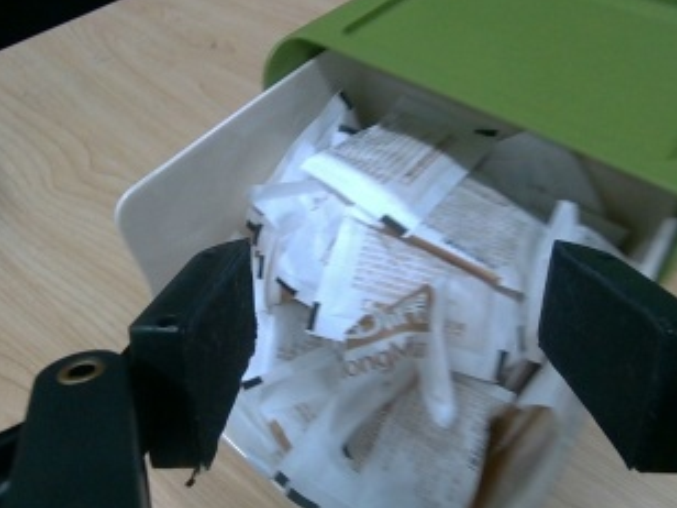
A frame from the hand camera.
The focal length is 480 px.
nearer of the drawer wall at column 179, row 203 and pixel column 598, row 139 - pixel column 598, row 139
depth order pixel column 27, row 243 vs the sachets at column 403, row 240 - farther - pixel column 27, row 243
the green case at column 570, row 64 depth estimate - 6.5 inches
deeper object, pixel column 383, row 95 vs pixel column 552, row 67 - pixel column 383, row 95
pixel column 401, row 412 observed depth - 5.8 inches
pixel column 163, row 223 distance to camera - 6.4 inches
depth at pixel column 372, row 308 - 6.3 inches
